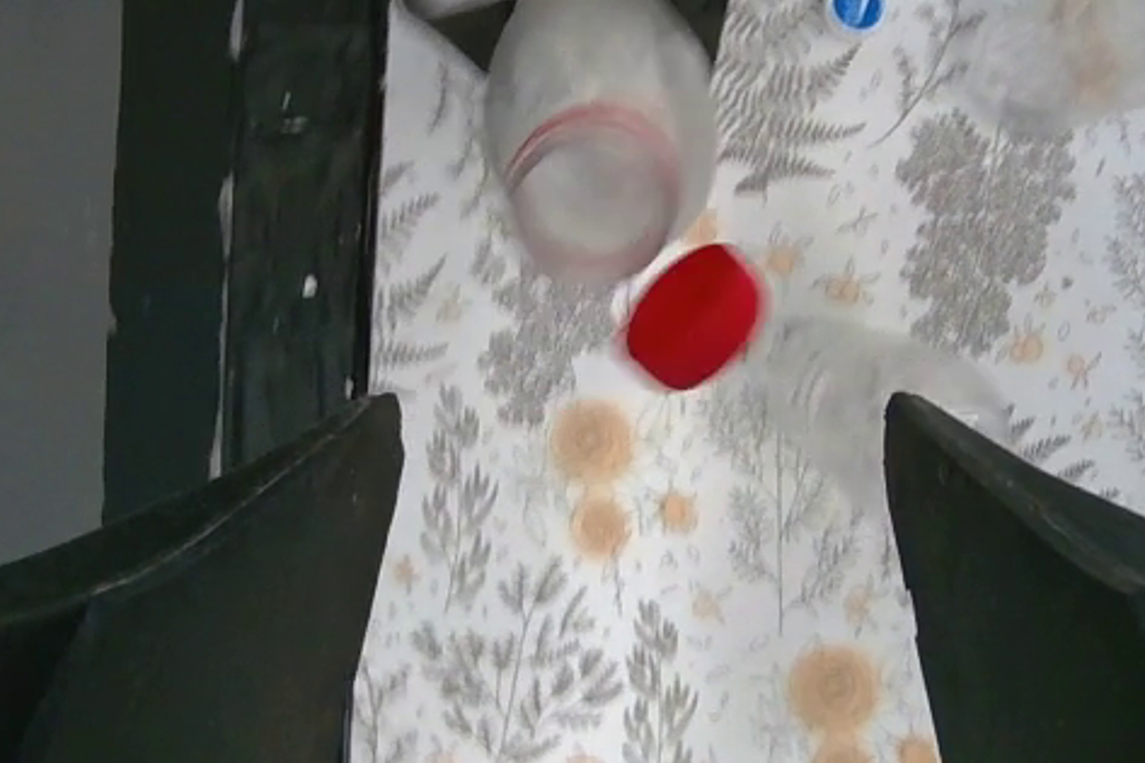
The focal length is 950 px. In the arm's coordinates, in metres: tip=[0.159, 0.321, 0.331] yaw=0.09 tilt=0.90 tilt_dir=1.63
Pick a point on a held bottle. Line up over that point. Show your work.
Held bottle: at (591, 151)
Where the gripper would land: (622, 352)
Error right in the image ≈ -0.008 m
Error up in the image ≈ 0.046 m
Image right, in the arm's axes = (cos(yaw), sin(yaw)) = (cos(0.09), sin(0.09)) = (0.996, 0.090)
Image up, in the arm's axes = (-sin(yaw), cos(yaw)) = (-0.090, 0.996)
Move = error right · image right + error up · image up = -0.008 · (0.996, 0.090) + 0.046 · (-0.090, 0.996) = (-0.012, 0.045) m
Goal = tip + move = (0.159, 0.321) + (-0.012, 0.045) = (0.147, 0.366) m
Length of the move = √((-0.012)² + 0.045²) = 0.047 m
Lined up before moving (within 0.02 m)? 0.047 ≥ 0.02, so no
